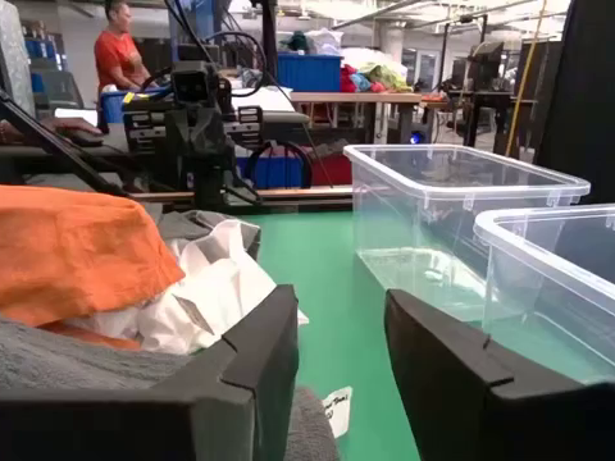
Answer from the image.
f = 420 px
**Question:** What is the distance between the surface at [222, 278] and the surface at [141, 370], measured point to point in centimeters? Answer in JSON.
**Answer:** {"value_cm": 15.8}

**Question:** Please determine how far apart the surface at [336, 82] and the surface at [30, 287] are. [centimeters] Answer in JSON.
**Answer:** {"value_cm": 331.6}

**Question:** How far back from the lens is the surface at [222, 278] in centimeters? Answer in JSON.
**Answer:** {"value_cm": 39.5}

